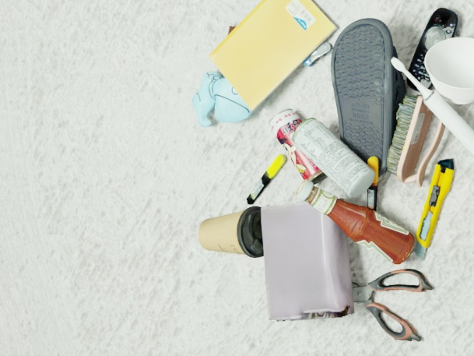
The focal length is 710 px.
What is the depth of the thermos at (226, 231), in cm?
130.0
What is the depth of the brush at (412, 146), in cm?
113.0
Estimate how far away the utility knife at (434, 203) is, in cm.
114.8
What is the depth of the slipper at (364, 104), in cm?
116.1
